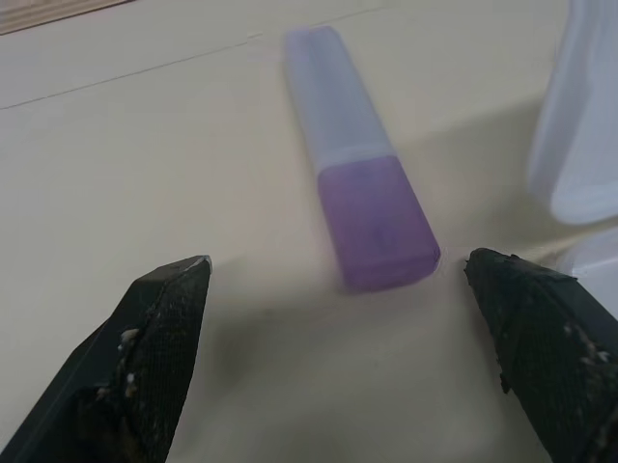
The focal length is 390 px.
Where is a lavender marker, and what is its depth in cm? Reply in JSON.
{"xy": [384, 243], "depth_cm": 10.0}
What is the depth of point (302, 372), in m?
0.10
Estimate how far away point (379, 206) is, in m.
0.10
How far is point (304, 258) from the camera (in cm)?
11.8
